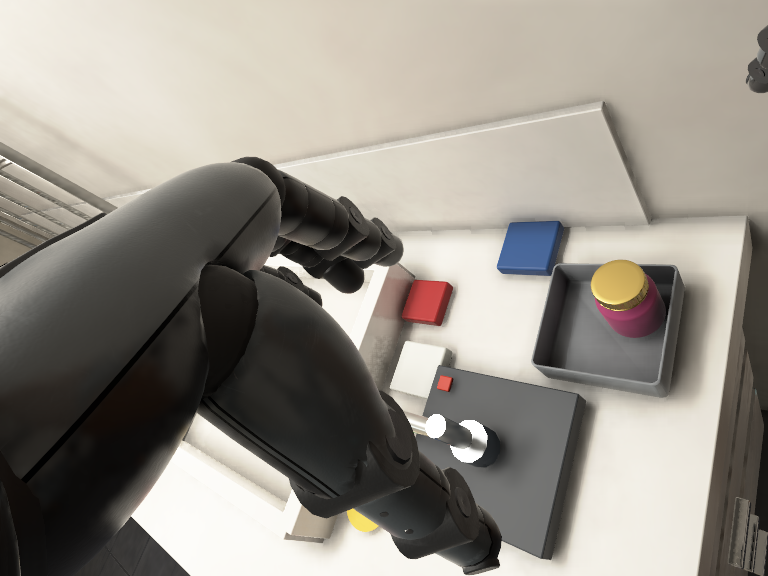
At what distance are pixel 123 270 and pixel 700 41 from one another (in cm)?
47.1

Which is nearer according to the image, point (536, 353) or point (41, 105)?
point (536, 353)

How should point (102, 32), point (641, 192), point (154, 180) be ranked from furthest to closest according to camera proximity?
point (154, 180)
point (102, 32)
point (641, 192)

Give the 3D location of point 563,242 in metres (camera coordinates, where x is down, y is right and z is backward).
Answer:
(-0.065, 0.256, -0.686)

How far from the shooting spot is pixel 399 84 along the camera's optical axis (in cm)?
55.0

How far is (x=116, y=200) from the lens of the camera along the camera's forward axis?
1379 mm

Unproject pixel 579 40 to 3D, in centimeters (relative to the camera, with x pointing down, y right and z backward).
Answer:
(-21.6, 17.1, -42.1)

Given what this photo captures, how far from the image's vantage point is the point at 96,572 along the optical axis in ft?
8.393

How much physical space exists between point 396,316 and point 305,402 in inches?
27.40

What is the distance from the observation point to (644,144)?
508 mm

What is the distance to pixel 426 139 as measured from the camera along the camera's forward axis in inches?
24.28

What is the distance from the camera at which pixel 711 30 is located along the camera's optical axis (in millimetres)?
375

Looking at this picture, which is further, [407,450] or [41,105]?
[41,105]

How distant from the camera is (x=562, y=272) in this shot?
632 millimetres

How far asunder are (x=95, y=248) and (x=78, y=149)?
4.198 feet

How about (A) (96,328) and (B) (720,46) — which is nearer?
(A) (96,328)

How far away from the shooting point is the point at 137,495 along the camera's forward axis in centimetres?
6.6

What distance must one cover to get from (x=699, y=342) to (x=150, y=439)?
600 mm

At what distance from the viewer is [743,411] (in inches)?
30.78

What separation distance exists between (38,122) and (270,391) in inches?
49.77

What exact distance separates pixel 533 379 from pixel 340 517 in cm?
34.9

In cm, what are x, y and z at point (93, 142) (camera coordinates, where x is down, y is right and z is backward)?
(-31.6, -63.1, -104.5)

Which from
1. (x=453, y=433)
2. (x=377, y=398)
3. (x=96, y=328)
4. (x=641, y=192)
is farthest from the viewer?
(x=641, y=192)
